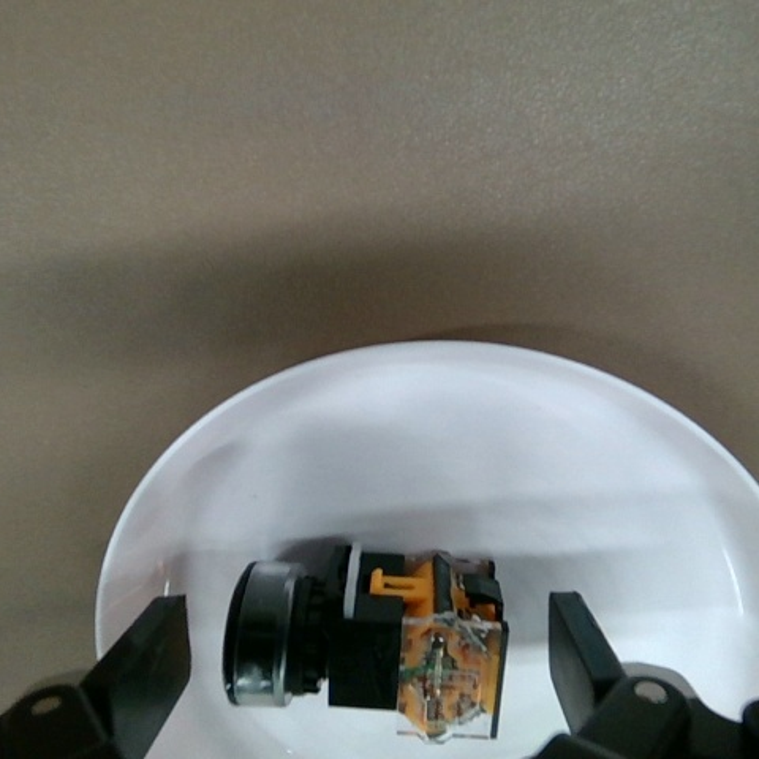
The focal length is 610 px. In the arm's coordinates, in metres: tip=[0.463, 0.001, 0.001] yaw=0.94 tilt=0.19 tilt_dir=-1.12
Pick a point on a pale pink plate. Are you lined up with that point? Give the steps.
Pale pink plate: pixel (453, 396)
Where the gripper would land: (367, 604)
Offset right in the picture ~ 0.022 m
Offset up in the picture ~ 0.058 m
Picture right, in the arm's axes = (cos(yaw), sin(yaw)) = (cos(0.94), sin(0.94)) = (0.590, 0.808)
Picture up, in the arm's axes = (-sin(yaw), cos(yaw)) = (-0.808, 0.590)
Move = offset right * picture right + offset up * picture up = 0.022 * (0.590, 0.808) + 0.058 * (-0.808, 0.590) = (-0.034, 0.052) m
Goal = tip + move = (0.463, 0.001) + (-0.034, 0.052) = (0.429, 0.053) m
Length of the move = sqrt((-0.034)**2 + 0.052**2) = 0.062 m
Lined up (within 0.02 m)? 0.062 >= 0.02, so no
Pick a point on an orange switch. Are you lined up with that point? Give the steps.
Orange switch: pixel (372, 641)
Where the gripper would land: (367, 604)
Offset right in the picture ~ 0.004 m
Offset up in the picture ~ 0.005 m (as if seen from straight overhead; perspective puts the point's pixel below the landing spot)
Picture right, in the arm's axes = (cos(yaw), sin(yaw)) = (cos(0.94), sin(0.94)) = (0.590, 0.808)
Picture up, in the arm's axes = (-sin(yaw), cos(yaw)) = (-0.808, 0.590)
Move = offset right * picture right + offset up * picture up = 0.004 * (0.590, 0.808) + 0.005 * (-0.808, 0.590) = (-0.002, 0.006) m
Goal = tip + move = (0.463, 0.001) + (-0.002, 0.006) = (0.461, 0.007) m
Length of the move = sqrt((-0.002)**2 + 0.006**2) = 0.006 m
Lined up (within 0.02 m)? 0.006 < 0.02, so yes
